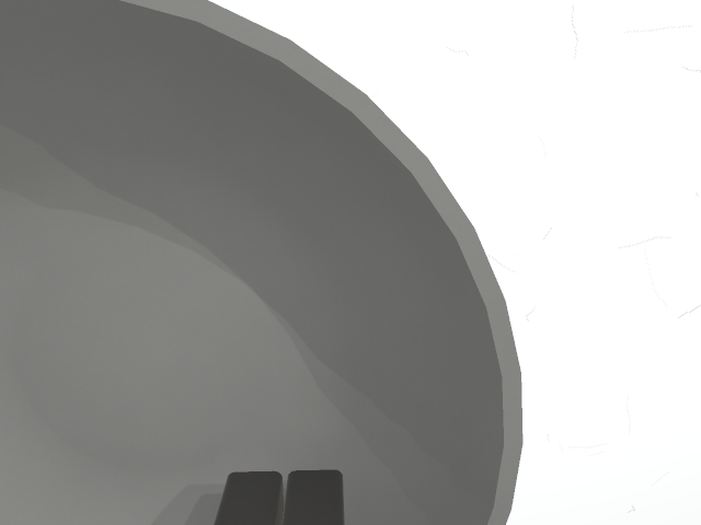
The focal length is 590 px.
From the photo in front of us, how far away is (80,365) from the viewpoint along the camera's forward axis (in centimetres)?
12.7

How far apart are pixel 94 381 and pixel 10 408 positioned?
0.065 feet

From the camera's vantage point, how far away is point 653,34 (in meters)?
0.12

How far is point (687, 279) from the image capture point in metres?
0.13

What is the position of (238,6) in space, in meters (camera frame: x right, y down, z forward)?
(-0.022, -0.050, 0.114)

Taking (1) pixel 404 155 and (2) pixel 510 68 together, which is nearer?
(1) pixel 404 155

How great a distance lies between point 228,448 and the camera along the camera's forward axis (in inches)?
5.26

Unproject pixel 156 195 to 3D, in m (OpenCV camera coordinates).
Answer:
(-0.039, -0.014, 0.118)

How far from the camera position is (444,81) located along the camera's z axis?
0.392 feet

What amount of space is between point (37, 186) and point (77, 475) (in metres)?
0.07

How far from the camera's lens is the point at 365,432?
0.12m

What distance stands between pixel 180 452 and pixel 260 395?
0.076 feet

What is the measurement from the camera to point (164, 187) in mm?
118

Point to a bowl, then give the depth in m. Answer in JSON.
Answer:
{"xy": [167, 278], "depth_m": 0.123}

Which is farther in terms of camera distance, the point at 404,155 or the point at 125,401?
the point at 125,401

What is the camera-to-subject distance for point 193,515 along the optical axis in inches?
5.33

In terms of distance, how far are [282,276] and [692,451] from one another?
0.11 metres

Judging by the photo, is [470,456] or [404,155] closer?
[404,155]
